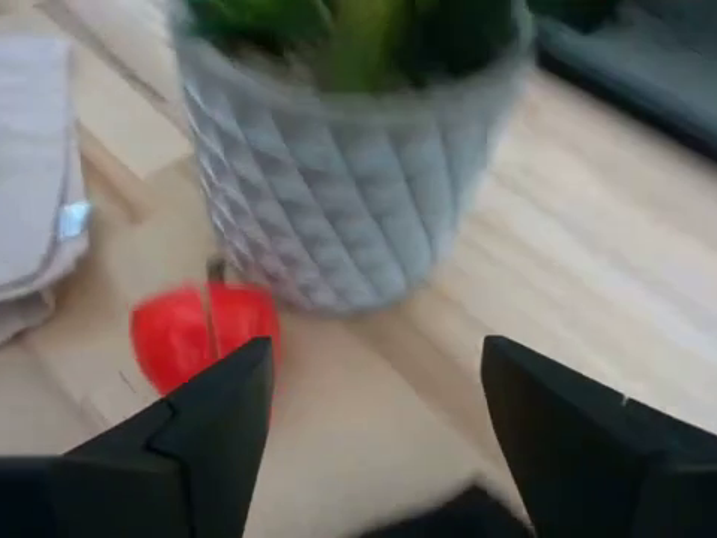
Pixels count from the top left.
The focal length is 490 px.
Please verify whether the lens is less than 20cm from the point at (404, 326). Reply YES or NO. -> NO
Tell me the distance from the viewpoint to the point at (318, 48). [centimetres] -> The camera is 14.0cm from the point at (318, 48).
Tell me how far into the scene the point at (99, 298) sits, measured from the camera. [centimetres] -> Approximately 23.2cm.
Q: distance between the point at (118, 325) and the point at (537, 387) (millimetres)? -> Estimated: 202mm.
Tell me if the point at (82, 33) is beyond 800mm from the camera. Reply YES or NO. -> NO
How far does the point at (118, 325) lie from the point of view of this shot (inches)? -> Around 8.9in.
